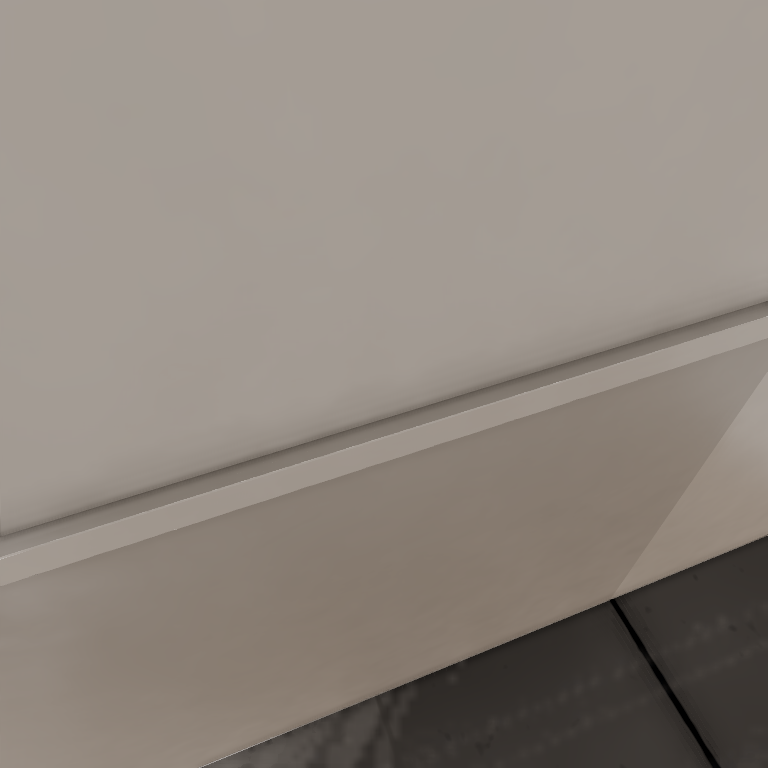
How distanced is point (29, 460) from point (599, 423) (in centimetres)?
57.8

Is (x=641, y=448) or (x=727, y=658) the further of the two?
(x=727, y=658)

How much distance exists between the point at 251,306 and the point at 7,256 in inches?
5.54

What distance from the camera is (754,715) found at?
1.20 m

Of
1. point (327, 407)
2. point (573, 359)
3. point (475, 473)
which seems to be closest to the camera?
point (327, 407)

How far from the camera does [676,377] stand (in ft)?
2.32

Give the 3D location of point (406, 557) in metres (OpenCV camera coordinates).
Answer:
(0.029, 0.226, 0.802)

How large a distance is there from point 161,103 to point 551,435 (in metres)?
0.54

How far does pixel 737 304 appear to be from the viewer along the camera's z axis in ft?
2.09

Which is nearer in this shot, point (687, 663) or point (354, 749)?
point (354, 749)

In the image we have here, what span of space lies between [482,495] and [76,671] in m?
0.51

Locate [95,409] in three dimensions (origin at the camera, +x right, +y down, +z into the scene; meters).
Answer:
(-0.201, 0.018, 0.430)

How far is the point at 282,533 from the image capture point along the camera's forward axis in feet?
2.11

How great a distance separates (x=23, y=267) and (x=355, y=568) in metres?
0.55

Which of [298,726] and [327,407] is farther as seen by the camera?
[298,726]

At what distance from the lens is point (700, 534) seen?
123.7cm

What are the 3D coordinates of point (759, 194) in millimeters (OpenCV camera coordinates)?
(316, -159, 519)

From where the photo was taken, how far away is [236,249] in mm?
377

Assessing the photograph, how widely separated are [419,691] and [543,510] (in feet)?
2.00

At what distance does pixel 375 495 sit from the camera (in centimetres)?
65.6

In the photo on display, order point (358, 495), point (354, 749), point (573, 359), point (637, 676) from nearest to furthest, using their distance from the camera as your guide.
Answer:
point (573, 359)
point (358, 495)
point (354, 749)
point (637, 676)

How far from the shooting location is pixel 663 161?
0.45 metres

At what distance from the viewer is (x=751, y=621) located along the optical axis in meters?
1.32
